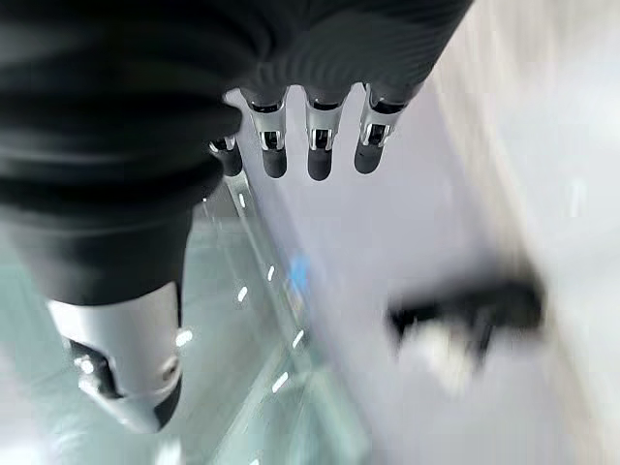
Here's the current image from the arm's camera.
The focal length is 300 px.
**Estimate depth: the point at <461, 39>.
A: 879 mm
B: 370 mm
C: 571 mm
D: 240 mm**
B

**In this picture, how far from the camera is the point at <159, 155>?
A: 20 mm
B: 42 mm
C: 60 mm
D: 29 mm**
C

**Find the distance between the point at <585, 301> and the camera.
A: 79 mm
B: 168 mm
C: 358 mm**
C

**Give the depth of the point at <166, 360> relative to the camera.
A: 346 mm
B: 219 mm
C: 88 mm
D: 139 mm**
C

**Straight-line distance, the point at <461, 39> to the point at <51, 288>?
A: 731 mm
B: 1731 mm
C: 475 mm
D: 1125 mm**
C

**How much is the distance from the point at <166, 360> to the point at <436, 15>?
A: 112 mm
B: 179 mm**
A

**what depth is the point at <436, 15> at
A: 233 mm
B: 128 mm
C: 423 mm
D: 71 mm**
D

